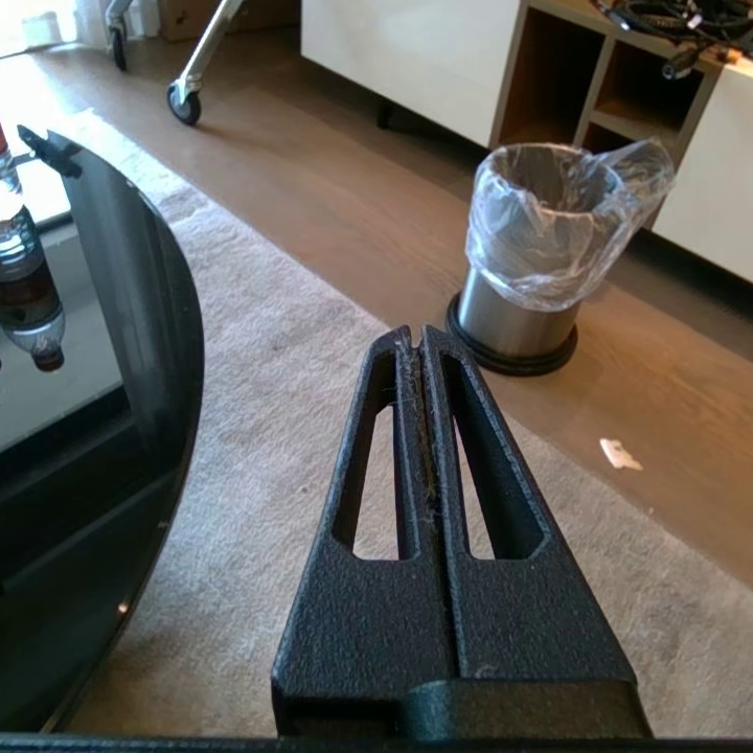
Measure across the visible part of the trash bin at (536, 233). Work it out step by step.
True span ≈ 22.1 cm
Edges: (473, 196), (605, 274)
Span in the image = sqrt((605 - 473)^2 + (274 - 196)^2) = 153 px
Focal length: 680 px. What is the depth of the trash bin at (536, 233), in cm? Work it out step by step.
Depth = focal length * true span / span in the image = 680 * 22.1 / 153 = 98.2 cm
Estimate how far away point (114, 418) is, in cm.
45.9
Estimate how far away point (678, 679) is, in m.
0.808
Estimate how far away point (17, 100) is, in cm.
169.8
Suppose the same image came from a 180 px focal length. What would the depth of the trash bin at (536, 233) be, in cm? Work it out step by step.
Depth = focal length * true span / span in the image = 180 * 22.1 / 153 = 26.0 cm
